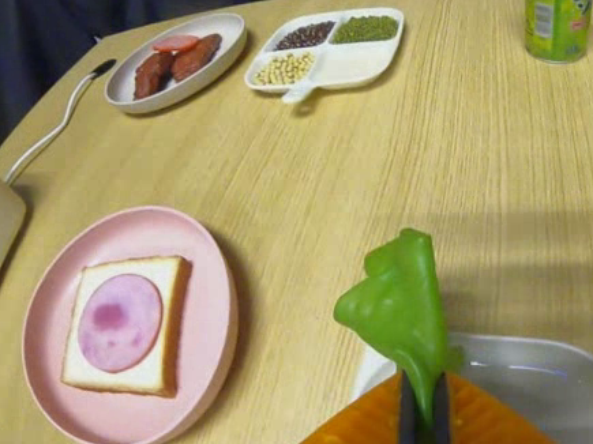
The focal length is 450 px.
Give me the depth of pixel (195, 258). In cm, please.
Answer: Seen from the camera, pixel (195, 258) lies at a depth of 31.7 cm.
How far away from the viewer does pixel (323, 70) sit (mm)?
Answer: From the lens, pixel (323, 70) is about 409 mm away.
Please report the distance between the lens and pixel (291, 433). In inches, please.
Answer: Pixel (291, 433) sits 9.1 in from the camera.
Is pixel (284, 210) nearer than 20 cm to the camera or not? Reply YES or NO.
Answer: NO
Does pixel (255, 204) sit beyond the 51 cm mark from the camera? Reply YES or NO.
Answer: NO
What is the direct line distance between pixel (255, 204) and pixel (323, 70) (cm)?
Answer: The real-world distance between pixel (255, 204) and pixel (323, 70) is approximately 17.1 cm.
